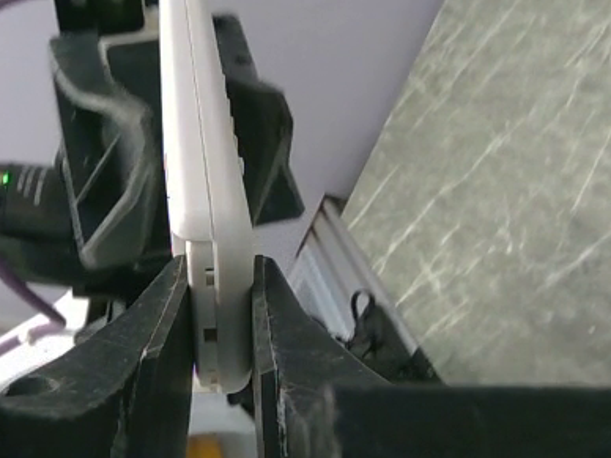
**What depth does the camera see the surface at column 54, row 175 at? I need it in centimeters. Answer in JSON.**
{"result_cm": 31.0}

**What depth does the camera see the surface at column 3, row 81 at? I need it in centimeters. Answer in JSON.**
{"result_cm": 60.5}

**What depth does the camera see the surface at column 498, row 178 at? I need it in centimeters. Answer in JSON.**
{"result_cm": 50.3}

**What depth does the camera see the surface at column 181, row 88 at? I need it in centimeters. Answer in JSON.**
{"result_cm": 15.1}

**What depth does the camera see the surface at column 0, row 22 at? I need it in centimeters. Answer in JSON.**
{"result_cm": 57.4}

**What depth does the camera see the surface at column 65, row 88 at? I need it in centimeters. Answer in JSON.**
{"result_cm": 22.9}

